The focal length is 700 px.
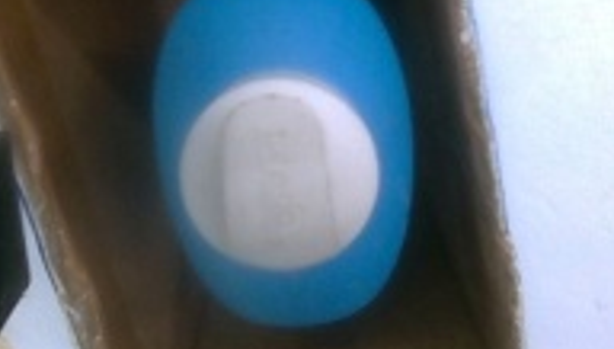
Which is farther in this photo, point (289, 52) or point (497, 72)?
point (497, 72)

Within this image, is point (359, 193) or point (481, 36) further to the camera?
point (481, 36)

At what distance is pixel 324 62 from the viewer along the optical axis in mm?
127

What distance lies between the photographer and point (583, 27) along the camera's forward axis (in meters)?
0.295

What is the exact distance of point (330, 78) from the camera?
0.403 feet

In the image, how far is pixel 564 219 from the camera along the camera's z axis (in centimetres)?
32.2

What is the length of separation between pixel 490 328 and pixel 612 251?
7.25 inches

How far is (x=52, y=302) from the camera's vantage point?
0.343 meters

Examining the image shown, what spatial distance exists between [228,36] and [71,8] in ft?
0.255

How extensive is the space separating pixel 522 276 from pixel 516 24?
117 mm

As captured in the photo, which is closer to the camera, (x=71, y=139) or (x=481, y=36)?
(x=71, y=139)

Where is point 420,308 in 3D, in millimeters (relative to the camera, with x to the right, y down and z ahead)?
(32, 39, 205)

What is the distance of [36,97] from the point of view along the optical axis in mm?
153

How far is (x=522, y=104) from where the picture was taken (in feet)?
1.001

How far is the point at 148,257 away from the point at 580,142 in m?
0.200

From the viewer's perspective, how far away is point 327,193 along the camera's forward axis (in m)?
0.115

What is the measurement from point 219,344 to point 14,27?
0.121m

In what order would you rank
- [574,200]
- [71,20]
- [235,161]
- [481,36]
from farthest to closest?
[574,200], [481,36], [71,20], [235,161]

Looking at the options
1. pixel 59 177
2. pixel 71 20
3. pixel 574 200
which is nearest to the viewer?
pixel 59 177

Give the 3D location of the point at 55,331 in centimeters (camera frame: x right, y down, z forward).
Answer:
(-12.8, 7.9, 34.9)

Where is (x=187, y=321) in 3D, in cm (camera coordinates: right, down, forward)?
(-3.9, 4.8, 22.7)

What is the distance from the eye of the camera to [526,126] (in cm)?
30.8
